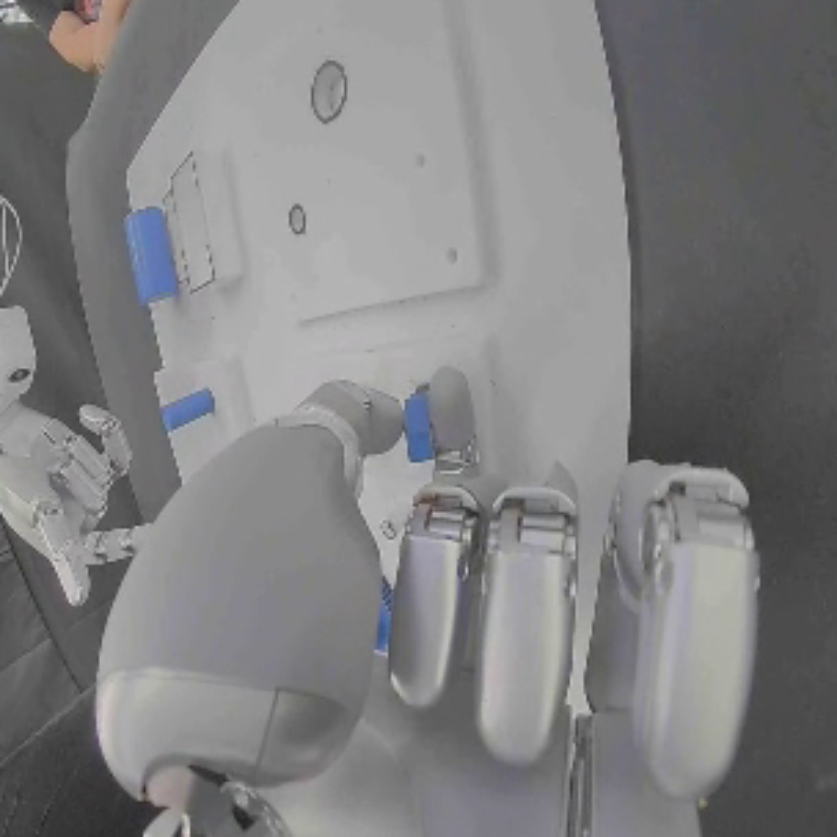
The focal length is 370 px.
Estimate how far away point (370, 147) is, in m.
0.133
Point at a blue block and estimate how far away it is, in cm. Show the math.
Location: (147, 232)
Endpoints: (143, 211), (160, 297)
Size in pixels = √((160 - 143)² + (297 - 211)²) = 88 px
Actual size ≈ 5.9 cm
Distance = focal length · actual size / size in pixels = 370 · 5.9 / 88 = 24.8 cm
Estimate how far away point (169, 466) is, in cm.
43.8
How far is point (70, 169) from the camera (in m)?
0.494
